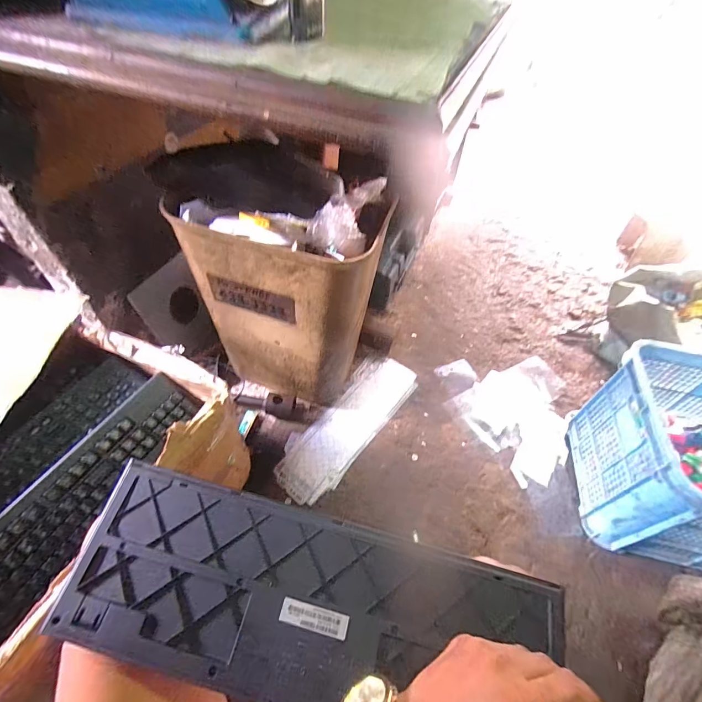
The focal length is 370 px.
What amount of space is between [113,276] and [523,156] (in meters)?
2.165

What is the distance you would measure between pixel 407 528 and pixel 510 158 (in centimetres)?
203.6

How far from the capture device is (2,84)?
473 millimetres

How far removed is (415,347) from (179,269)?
68.1 centimetres

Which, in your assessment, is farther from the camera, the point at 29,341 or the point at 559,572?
the point at 559,572

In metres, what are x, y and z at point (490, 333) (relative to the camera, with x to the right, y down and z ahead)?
(0.450, -0.058, 1.199)

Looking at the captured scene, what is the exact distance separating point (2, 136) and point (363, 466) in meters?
0.855

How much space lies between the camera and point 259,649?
314mm

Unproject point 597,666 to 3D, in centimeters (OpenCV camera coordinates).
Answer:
(44.6, 57.3, 67.1)

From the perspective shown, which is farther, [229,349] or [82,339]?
[229,349]

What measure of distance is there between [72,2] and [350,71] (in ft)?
1.044

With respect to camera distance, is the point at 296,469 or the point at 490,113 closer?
the point at 296,469

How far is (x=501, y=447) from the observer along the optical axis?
94.7 cm

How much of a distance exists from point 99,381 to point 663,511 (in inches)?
39.64

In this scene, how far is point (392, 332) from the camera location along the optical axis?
1148 millimetres

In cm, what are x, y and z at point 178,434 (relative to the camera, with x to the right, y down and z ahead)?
(-23.6, 11.4, 50.5)

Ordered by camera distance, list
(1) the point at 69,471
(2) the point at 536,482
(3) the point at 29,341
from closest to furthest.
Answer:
(1) the point at 69,471, (3) the point at 29,341, (2) the point at 536,482

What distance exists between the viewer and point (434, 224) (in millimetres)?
1527

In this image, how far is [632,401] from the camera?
75.4 centimetres

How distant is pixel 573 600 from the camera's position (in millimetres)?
747

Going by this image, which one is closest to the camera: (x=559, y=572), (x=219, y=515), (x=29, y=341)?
(x=219, y=515)

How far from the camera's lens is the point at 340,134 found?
331mm

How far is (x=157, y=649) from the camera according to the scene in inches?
12.27
